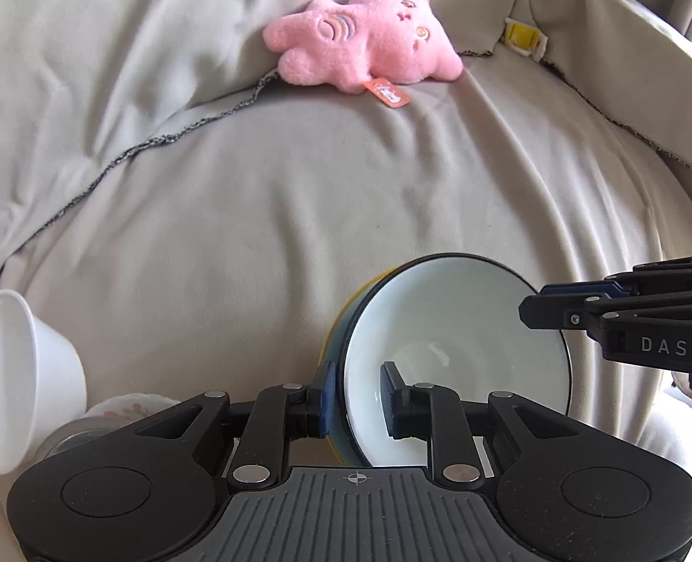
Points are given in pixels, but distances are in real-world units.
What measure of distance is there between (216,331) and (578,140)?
49.0 cm

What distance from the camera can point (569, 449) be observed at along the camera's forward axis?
0.06m

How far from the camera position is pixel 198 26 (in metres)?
0.29

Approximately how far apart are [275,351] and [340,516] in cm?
21.3

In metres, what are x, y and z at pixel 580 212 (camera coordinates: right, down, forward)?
(0.257, -0.076, 0.325)

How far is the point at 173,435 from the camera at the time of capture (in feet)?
0.26

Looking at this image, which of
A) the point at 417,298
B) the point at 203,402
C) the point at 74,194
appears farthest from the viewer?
the point at 74,194

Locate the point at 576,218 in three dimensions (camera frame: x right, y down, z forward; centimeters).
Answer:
(24.6, -6.7, 32.0)

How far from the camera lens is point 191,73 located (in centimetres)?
33.0

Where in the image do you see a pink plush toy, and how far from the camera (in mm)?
(369, 42), 343 mm

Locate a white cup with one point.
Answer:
(22, 380)

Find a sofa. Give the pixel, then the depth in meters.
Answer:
(307, 218), 0.304 meters

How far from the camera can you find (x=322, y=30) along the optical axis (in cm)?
32.9

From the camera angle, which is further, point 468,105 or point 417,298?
point 468,105

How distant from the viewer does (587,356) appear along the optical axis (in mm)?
263

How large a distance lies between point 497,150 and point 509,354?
257 millimetres

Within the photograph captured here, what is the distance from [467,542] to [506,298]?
15.8cm

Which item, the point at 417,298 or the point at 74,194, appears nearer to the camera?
the point at 417,298

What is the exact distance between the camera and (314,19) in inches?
12.79

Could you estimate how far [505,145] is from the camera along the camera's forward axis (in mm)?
340
